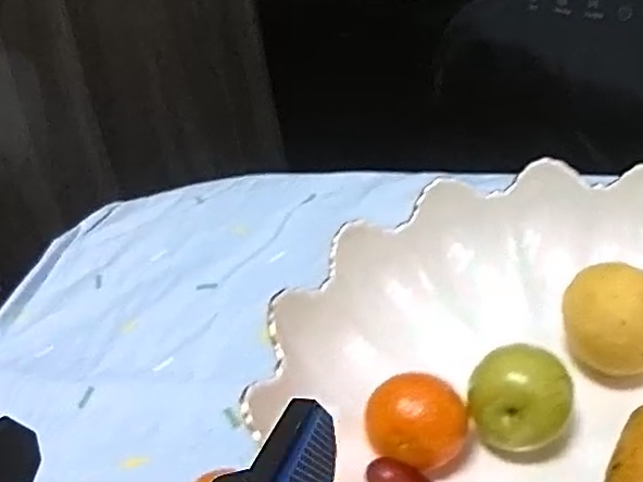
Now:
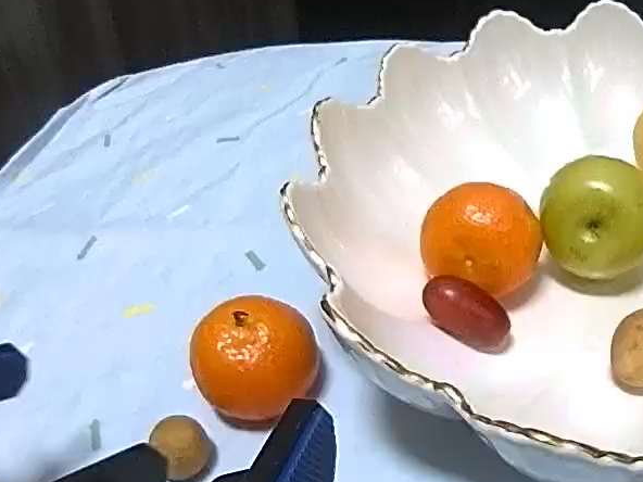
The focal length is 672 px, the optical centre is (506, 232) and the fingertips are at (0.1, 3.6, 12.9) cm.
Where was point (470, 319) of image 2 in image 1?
out of view
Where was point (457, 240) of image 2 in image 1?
[393, 428]
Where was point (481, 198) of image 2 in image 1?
[413, 390]
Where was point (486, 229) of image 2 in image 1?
[415, 420]
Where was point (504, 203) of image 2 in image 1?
[433, 395]
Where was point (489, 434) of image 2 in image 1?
out of view
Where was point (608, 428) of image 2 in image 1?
out of view
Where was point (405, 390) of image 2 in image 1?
out of view
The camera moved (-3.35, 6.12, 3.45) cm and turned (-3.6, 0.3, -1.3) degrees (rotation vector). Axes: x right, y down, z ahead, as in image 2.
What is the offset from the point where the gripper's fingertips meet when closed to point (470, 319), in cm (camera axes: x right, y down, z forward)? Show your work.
Match in image 1: out of view, so can't triangulate
Depth ≈ 23.0 cm
Right of the camera = (x − centre x) × depth ÷ focal length = (470 − 506) × 23.0 ÷ 672 = -1.2 cm
Down from the camera = (y − centre y) × depth ÷ focal length = (319 − 232) × 23.0 ÷ 672 = 3.0 cm
From the fingertips = (right, down, depth) − fingertips = (-1.2, 3.0, 23.0) − (0.1, 3.6, 12.9) = (-1.3, -0.6, 10.1) cm
Between the fingers? no
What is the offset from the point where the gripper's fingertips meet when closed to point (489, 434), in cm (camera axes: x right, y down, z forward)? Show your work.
Match in image 1: out of view, so can't triangulate
Depth ≈ 14.9 cm
Right of the camera = (x − centre x) × depth ÷ focal length = (489 − 506) × 14.9 ÷ 672 = -0.4 cm
Down from the camera = (y − centre y) × depth ÷ focal length = (434 − 232) × 14.9 ÷ 672 = 4.5 cm
From the fingertips = (right, down, depth) − fingertips = (-0.4, 4.5, 14.9) − (0.1, 3.6, 12.9) = (-0.5, 0.9, 2.0) cm
Between the fingers? no
